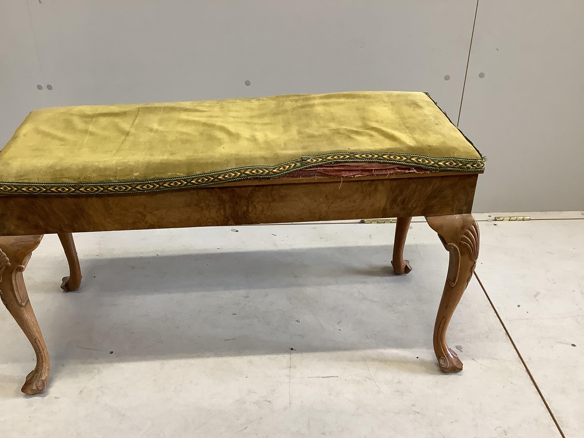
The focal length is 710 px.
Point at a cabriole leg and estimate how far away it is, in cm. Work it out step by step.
Position in the image: (17, 298)
Endpoints: (5, 236), (40, 392)
Size in the image = sqrt((40 - 5)**2 + (392 - 236)**2) = 160 px
Physical size ~ 31.0 cm
Distance = focal length * physical size / size in the image = 710 * 31.0 / 160 = 137.6 cm
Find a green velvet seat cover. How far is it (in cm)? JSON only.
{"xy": [221, 144], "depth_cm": 134.2}
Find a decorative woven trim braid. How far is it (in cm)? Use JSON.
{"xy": [228, 176], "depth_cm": 128.5}
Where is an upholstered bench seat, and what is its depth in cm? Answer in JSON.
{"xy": [233, 181], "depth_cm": 129.1}
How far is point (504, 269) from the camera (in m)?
1.809
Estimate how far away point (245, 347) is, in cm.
158.5
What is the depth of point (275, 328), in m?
1.636
